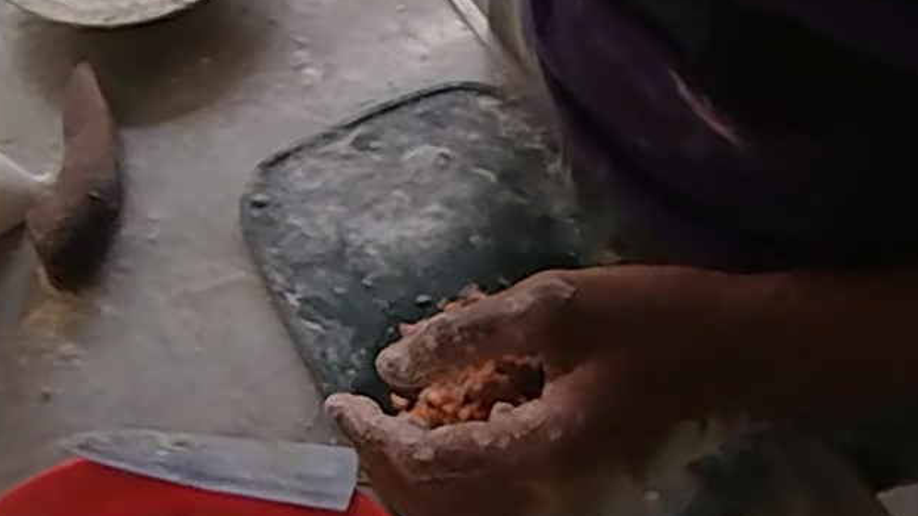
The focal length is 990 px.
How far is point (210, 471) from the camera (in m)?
0.469
